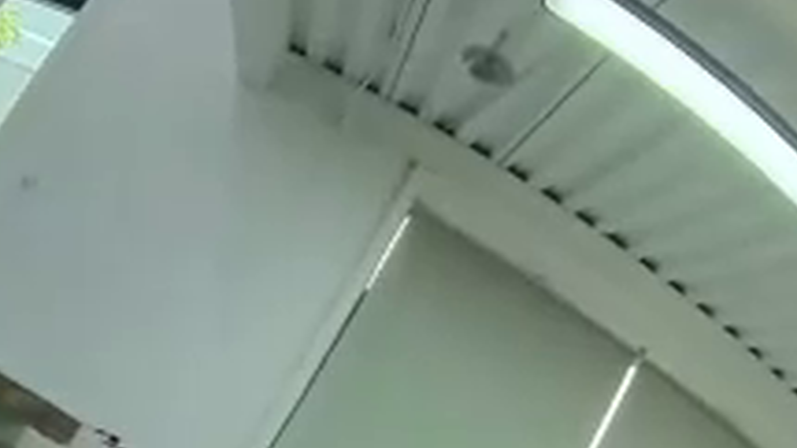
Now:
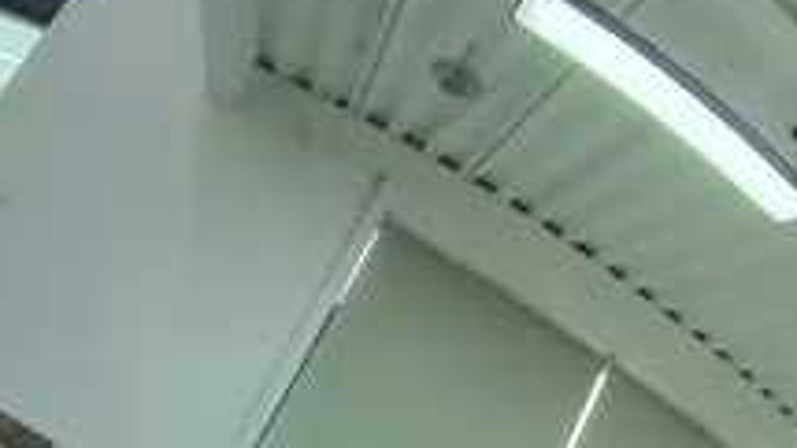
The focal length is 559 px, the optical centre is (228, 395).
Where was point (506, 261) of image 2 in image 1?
[536, 250]
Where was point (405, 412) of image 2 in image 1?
[431, 400]
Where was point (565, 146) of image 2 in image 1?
[596, 135]
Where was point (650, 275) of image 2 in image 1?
[682, 268]
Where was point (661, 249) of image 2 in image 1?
[693, 242]
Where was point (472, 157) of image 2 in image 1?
[504, 145]
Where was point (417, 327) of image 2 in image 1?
[445, 315]
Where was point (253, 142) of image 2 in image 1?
[284, 127]
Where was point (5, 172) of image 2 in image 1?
[37, 155]
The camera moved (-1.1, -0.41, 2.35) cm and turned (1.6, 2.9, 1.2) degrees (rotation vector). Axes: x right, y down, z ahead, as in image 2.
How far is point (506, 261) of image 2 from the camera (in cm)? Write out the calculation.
Match in image 1: (536, 250)
Lens distortion: too large to triangulate
Estimated depth ≈ 306.7 cm
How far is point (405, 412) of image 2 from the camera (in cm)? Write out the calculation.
Match in image 1: (431, 400)
Lens distortion: small
Without the rotation = (431, 400) rotated by (-1.6, -2.9, -1.2) degrees = (400, 412)
Disparity in x = 400 − 405 = -5 px, too small to triangulate
Estimated depth ≈ 321.0 cm
